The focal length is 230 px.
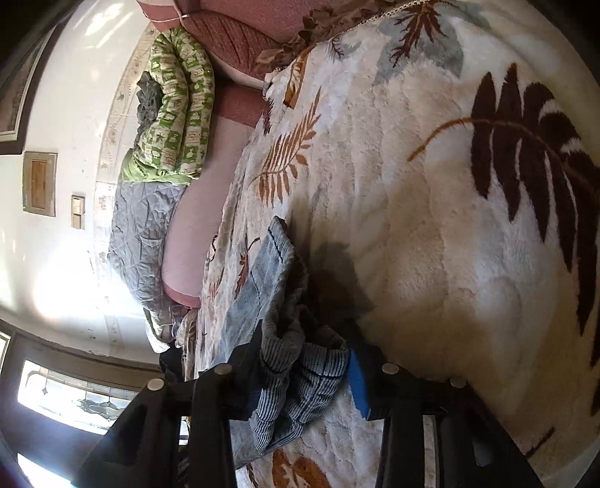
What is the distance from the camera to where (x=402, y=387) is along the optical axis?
6.4cm

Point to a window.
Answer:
(75, 394)

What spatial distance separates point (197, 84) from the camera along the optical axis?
1.309ft

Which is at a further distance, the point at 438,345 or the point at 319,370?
the point at 319,370

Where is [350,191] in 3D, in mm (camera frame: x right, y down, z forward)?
(30, -47, 141)

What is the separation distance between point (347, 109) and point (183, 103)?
0.48 meters

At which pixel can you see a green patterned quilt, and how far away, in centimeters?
[180,113], 40.4 centimeters

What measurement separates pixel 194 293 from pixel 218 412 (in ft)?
2.71

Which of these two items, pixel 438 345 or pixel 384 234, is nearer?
pixel 438 345

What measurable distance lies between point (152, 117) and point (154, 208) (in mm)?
277

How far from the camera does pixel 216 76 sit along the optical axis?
0.44 metres

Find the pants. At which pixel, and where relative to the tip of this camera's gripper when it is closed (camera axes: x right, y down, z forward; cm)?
[300,368], offset (-0.3, 1.4, -2.5)

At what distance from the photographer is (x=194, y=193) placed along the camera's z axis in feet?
1.95

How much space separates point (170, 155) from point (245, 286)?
16.83 inches

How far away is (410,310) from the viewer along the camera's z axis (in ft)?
0.29

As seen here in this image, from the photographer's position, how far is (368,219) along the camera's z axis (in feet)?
0.40

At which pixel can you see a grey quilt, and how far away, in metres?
(143, 240), 0.623 metres

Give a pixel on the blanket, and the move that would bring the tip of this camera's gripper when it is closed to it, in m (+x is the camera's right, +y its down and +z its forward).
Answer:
[431, 207], offset (0.054, -0.061, -0.043)

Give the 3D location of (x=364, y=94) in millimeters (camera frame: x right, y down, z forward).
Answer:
(48, -134, 141)

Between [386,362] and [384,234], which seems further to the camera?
[384,234]

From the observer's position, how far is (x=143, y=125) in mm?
474

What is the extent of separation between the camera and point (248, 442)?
181 millimetres
